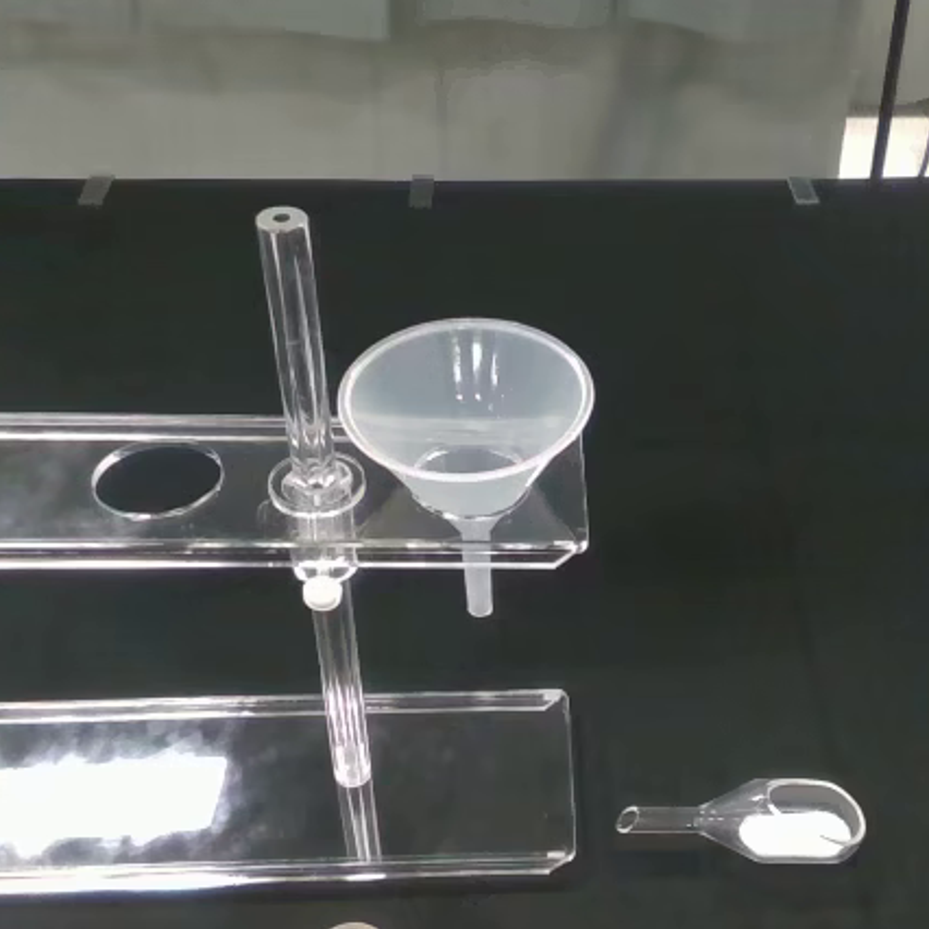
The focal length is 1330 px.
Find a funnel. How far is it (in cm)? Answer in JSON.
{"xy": [467, 413], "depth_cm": 50.2}
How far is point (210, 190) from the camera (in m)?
1.013
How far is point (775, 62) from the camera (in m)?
1.243
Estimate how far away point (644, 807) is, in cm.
59.4
